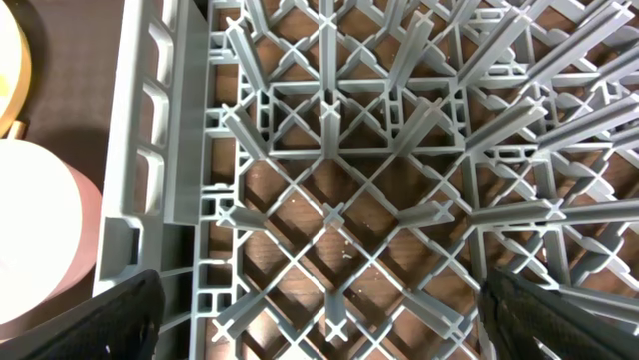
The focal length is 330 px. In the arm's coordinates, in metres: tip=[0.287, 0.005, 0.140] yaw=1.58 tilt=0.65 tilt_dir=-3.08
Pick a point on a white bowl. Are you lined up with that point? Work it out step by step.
White bowl: at (40, 240)
Where the gripper would land, going straight down: (323, 270)
Offset right in the image ≈ -0.178 m
Offset up in the image ≈ 0.018 m
Image right, in the arm's axes = (cos(yaw), sin(yaw)) = (cos(1.58), sin(1.58)) = (-0.009, 1.000)
Image up, in the arm's axes = (-sin(yaw), cos(yaw)) = (-1.000, -0.009)
Move = offset right × image right + offset up × image up = -0.178 × (-0.009, 1.000) + 0.018 × (-1.000, -0.009) = (-0.016, -0.178) m
Target = tip + move = (0.287, 0.005) + (-0.016, -0.178) = (0.271, -0.173) m
Length of the move = √((-0.016)² + (-0.178)²) = 0.179 m
Lined up (within 0.02 m)? 0.179 ≥ 0.02, so no
